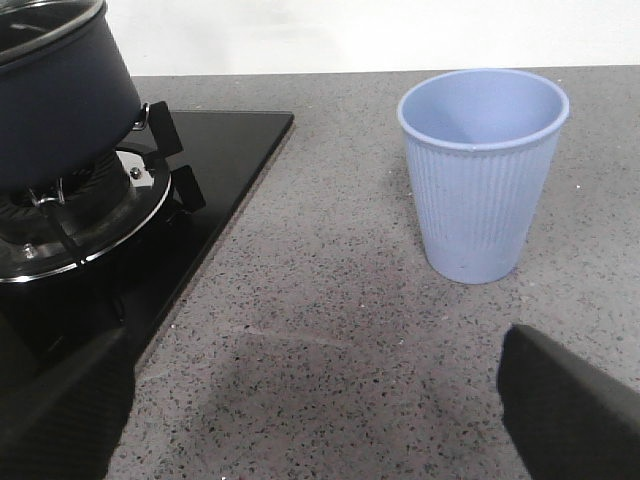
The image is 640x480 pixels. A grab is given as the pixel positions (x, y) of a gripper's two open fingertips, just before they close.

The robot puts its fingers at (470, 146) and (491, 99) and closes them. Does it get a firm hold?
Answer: Yes

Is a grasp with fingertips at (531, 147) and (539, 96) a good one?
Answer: No

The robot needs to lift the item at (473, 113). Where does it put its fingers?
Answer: [[394, 170], [567, 150]]

